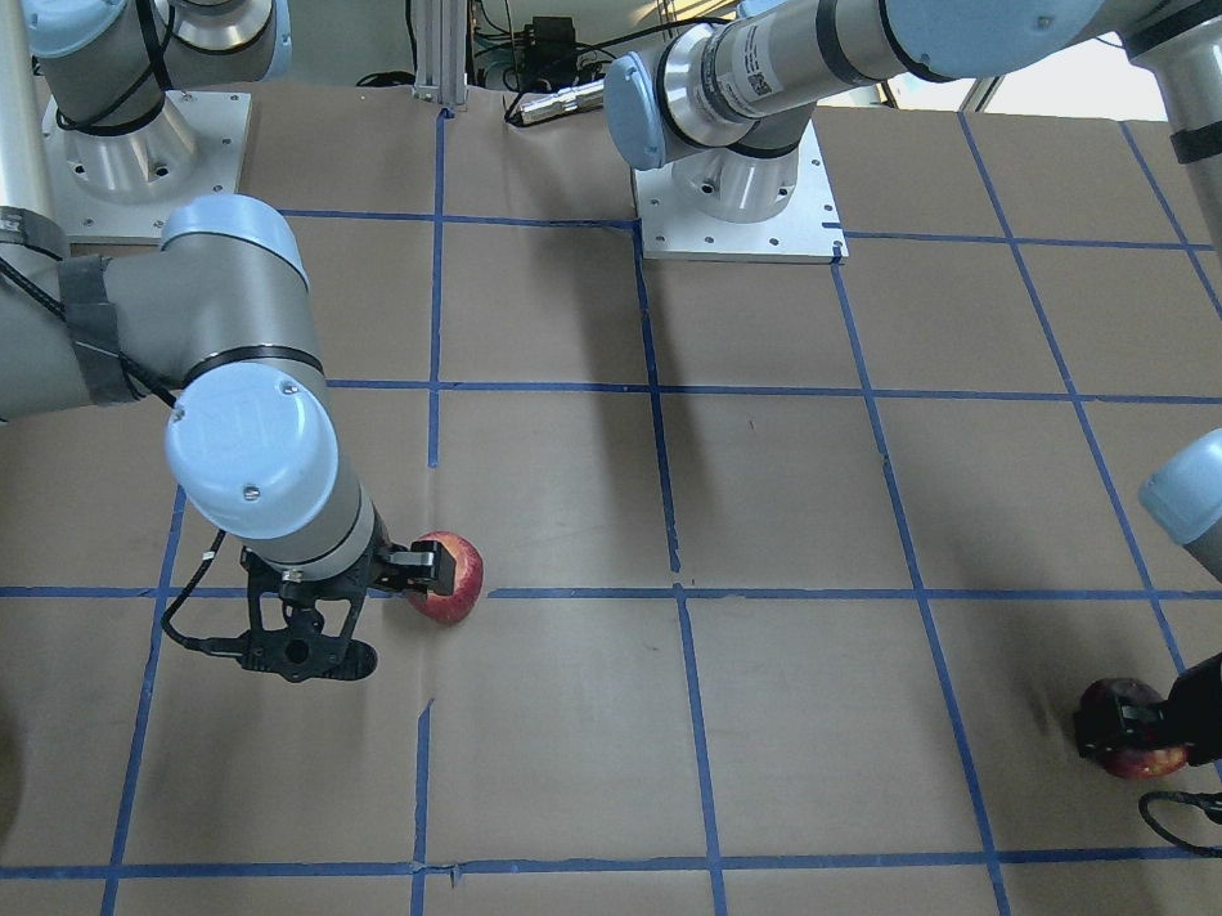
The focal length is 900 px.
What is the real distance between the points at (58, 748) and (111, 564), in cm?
17.1
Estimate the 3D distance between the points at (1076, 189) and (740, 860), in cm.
97.3
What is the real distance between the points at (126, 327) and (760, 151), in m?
0.795
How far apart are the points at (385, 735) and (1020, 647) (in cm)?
60.6
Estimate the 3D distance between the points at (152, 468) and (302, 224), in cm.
35.9
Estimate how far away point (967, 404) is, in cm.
98.9
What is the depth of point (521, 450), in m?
0.939
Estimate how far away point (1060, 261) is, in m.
1.101
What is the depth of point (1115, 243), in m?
1.121
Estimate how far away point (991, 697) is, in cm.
82.9
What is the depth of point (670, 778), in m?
0.777
